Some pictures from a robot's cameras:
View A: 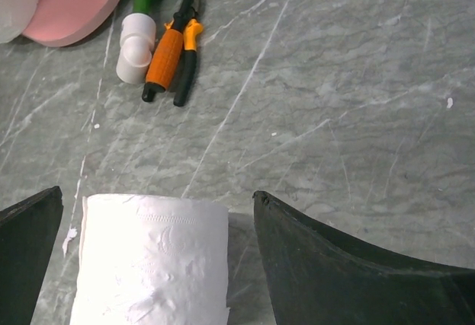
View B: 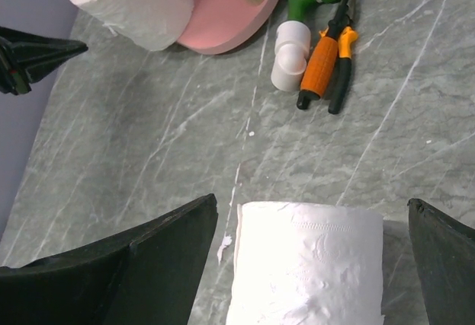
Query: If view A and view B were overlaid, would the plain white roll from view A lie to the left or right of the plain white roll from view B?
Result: left
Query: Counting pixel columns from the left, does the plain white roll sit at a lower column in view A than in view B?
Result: yes
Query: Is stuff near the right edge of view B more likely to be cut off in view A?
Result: no
